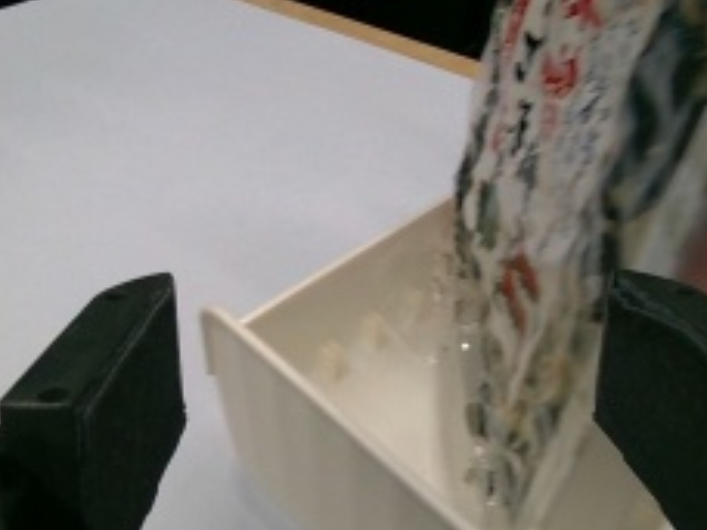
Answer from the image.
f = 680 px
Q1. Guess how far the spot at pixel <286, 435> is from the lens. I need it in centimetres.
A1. Approximately 18.9 cm

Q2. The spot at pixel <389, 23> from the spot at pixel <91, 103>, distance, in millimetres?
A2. Approximately 1430 mm

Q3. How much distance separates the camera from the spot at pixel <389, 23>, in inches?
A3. Approximately 70.2 in

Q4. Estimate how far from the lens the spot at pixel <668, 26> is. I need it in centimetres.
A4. Approximately 12.8 cm

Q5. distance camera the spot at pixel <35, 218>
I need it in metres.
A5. Approximately 0.372 m

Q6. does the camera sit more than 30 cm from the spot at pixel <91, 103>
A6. Yes

